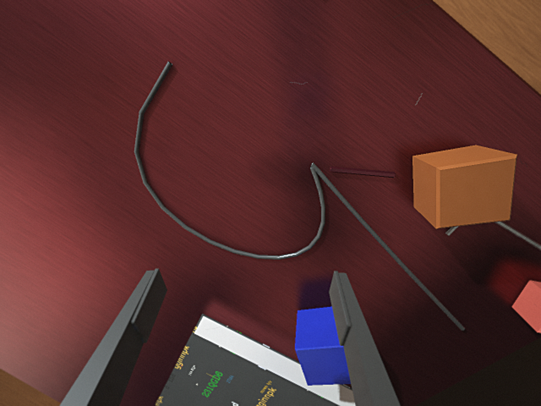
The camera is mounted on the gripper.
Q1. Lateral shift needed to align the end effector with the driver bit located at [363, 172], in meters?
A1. Roughly 0.073 meters right for the driver bit located at [363, 172].

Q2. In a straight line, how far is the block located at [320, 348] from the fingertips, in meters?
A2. My estimate: 0.124 meters.

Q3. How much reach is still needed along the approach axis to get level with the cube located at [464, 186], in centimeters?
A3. 5.1 centimeters.

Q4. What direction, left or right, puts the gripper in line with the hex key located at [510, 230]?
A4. Looks like right.

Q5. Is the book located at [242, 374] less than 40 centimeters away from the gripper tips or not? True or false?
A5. True

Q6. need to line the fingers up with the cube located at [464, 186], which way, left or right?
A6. Pretty sure it's right.

